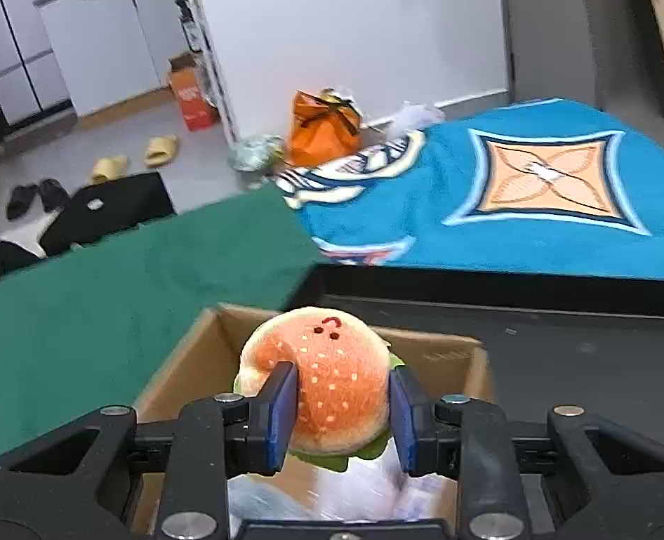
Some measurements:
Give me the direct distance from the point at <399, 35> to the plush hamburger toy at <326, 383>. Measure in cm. Somewhere around 150.1 centimetres.
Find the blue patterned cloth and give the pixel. <540, 187>
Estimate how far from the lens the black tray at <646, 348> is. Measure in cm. Its depth is about 30.5 centimetres.
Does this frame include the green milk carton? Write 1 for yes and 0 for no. 0
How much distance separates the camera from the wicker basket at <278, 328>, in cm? I can't see the wicker basket here.
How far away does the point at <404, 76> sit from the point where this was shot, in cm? That's 150.8 centimetres.
